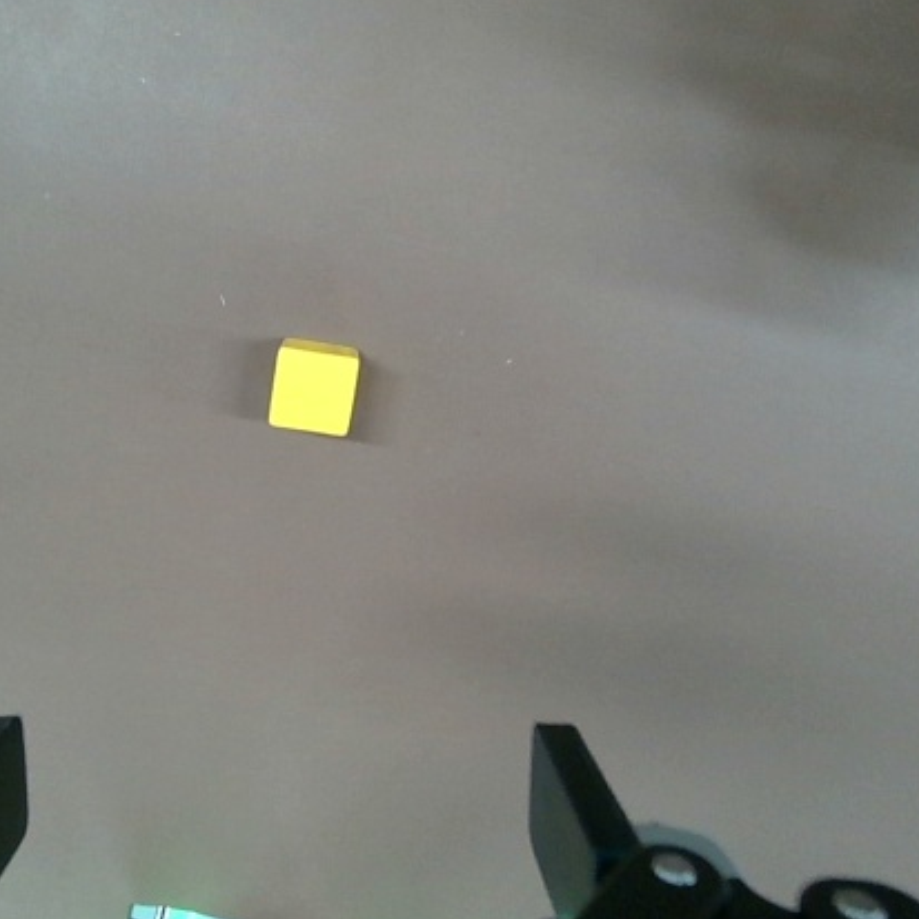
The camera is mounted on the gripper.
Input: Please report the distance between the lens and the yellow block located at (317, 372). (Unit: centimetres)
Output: ~52 cm.
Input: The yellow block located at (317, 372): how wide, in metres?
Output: ~0.05 m.
